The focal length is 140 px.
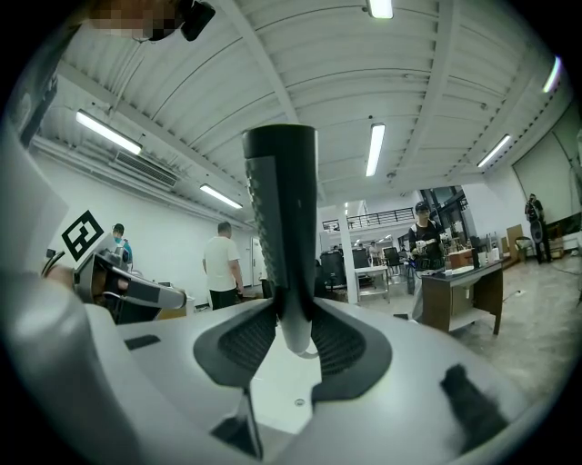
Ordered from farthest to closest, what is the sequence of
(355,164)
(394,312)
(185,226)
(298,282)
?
(185,226), (355,164), (394,312), (298,282)

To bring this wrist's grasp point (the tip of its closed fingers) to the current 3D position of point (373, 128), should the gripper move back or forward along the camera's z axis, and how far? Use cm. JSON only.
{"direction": "forward", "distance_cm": 126.9}

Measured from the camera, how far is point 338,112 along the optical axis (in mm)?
1447

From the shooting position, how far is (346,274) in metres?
3.082

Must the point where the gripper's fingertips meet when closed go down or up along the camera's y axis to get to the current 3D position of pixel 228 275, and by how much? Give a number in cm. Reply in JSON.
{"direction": "down", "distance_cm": 47.5}

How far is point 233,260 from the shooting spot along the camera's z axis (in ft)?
5.244

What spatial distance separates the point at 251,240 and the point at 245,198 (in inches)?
97.54

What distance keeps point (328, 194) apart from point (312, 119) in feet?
7.586

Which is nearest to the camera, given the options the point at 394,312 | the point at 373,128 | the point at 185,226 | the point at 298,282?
the point at 298,282

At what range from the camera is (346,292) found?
312.7cm

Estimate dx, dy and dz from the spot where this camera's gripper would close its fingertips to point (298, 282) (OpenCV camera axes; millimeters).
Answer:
(10, -23, -28)

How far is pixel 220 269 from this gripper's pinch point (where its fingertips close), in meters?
1.747

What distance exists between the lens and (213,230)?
3.980 m

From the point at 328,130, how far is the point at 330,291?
2.878 m

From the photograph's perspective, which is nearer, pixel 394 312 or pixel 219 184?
pixel 394 312

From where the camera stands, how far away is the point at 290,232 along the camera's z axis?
0.065 metres

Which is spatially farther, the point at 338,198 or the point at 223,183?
the point at 338,198

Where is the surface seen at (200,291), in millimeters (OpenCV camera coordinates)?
(-2580, 1628, 3206)

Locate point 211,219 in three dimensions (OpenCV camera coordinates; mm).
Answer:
(-2550, -437, 3873)

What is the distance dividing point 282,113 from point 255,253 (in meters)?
5.193

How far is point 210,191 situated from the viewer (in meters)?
2.490

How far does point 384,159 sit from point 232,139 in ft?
9.425

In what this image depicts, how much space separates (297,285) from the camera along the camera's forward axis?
0.080m

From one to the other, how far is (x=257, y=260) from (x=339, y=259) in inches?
142.40

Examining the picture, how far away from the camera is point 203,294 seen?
10.721 ft

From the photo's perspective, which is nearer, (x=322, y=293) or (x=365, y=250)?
(x=322, y=293)

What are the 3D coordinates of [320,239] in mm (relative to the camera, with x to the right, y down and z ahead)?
(1019, 227, 5132)
